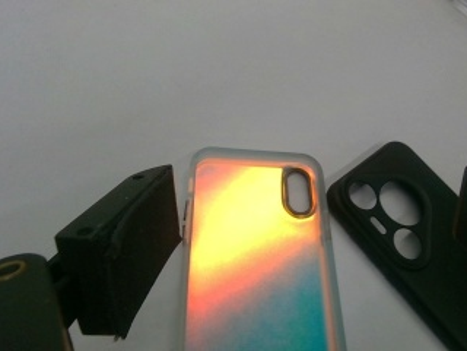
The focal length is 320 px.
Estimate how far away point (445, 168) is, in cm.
22.4
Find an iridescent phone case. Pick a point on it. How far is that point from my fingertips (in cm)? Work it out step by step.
Where the fingertips would meet: at (311, 193), depth ≈ 11.2 cm
Iridescent phone case: at (260, 296), depth ≈ 15.2 cm
Forward = object depth − fingertip depth = 15.2 − 11.2 = 4.0 cm
Right of the fingertips ≈ -2.1 cm
Down from the fingertips ≈ 5.2 cm
Total distance = √(forward² + right² + down²) = √(4.0² + (-2.1)² + 5.2²) = 6.9 cm
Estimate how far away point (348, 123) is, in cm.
22.2
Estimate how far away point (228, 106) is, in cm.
20.4
